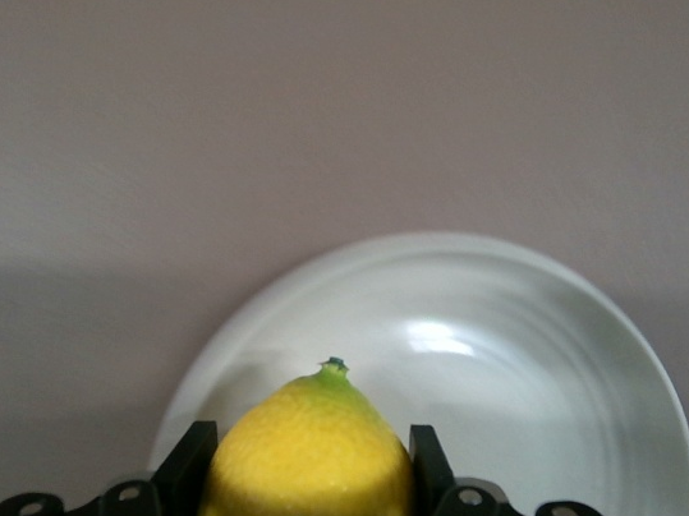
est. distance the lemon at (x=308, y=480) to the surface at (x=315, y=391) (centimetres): 2.7
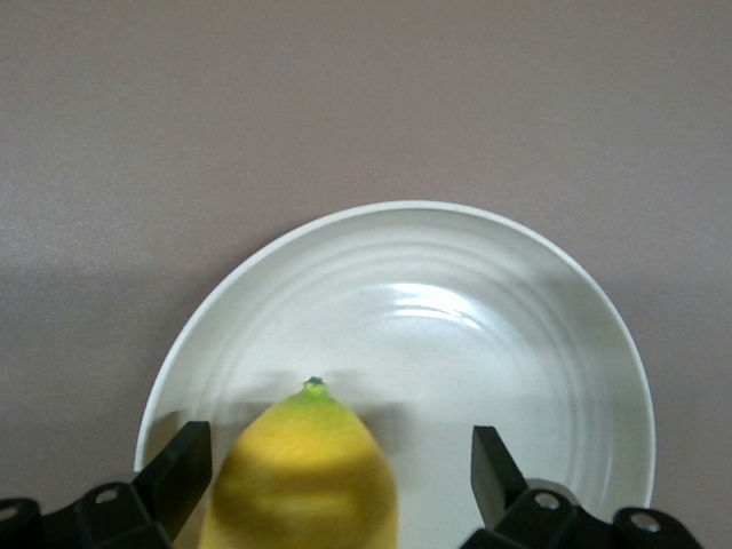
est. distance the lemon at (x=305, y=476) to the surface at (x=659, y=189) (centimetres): 19.7
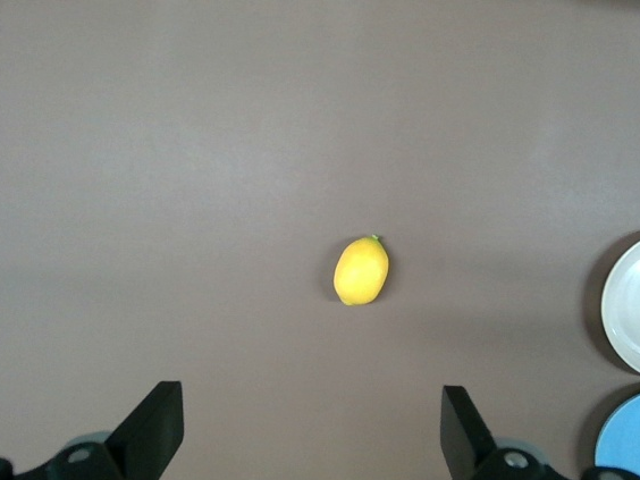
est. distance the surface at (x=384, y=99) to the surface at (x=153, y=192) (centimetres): 33.1
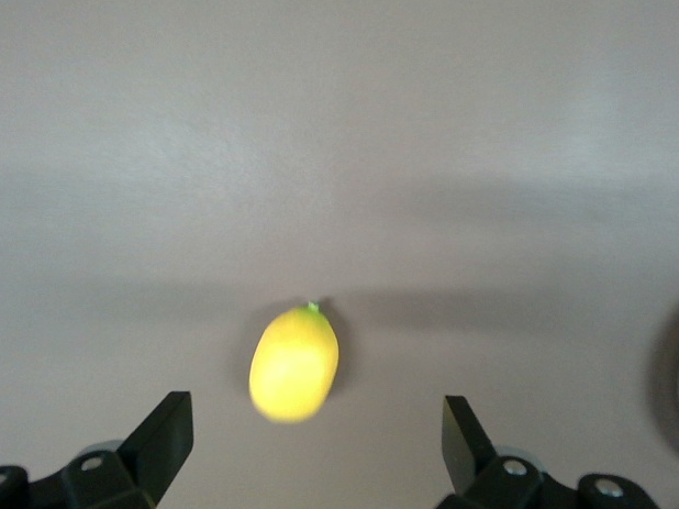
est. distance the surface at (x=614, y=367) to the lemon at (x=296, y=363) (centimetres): 26.6
